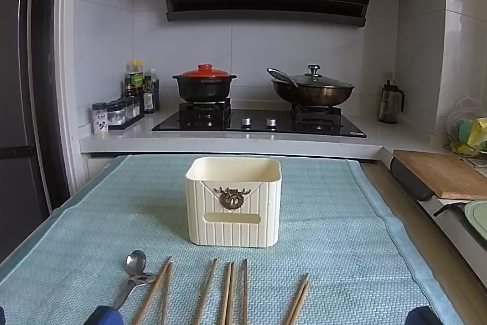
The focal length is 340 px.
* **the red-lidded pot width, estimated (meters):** 0.207
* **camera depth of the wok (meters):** 1.153
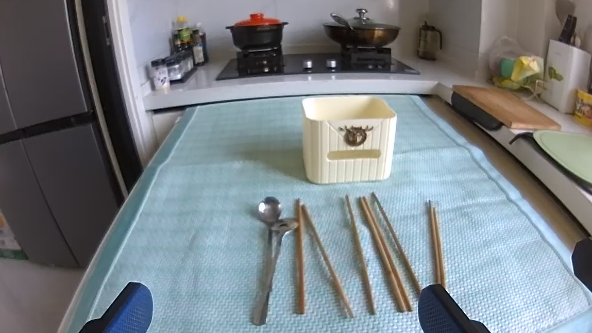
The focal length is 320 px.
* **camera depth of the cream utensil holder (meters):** 0.537
